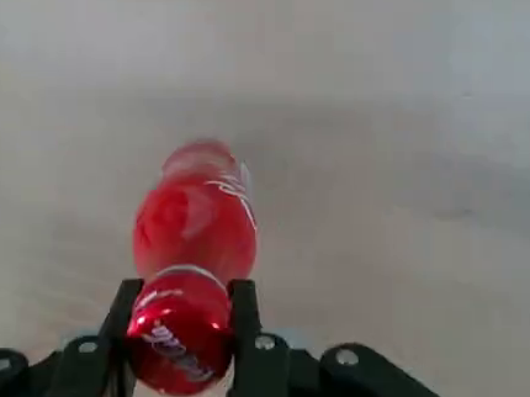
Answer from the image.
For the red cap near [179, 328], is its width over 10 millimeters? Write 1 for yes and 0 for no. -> 1
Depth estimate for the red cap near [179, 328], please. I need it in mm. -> About 117 millimeters.
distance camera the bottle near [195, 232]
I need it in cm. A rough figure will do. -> About 17 centimeters.
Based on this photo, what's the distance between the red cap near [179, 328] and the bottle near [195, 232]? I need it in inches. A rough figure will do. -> About 2 inches.
